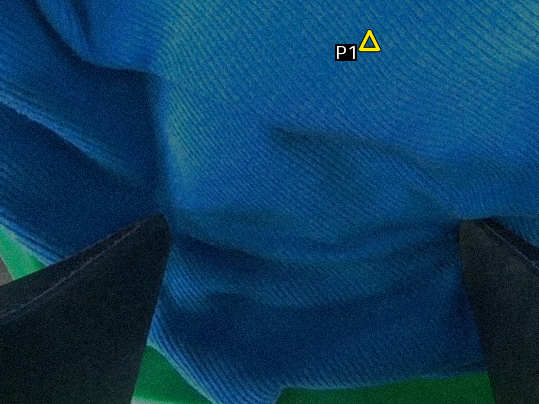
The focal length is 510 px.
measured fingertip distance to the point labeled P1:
2.8 in
